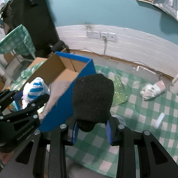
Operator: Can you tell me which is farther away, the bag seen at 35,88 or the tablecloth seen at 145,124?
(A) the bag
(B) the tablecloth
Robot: (B)
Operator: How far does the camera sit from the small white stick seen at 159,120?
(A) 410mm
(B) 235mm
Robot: (B)
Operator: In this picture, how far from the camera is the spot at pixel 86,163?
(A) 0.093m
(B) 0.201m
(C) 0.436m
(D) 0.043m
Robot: (B)
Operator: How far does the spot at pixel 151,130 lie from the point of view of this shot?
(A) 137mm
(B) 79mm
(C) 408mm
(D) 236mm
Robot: (D)
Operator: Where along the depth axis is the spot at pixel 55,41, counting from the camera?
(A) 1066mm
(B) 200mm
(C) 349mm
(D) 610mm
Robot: (A)
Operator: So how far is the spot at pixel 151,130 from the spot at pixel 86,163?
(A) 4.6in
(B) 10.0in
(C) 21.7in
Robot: (B)
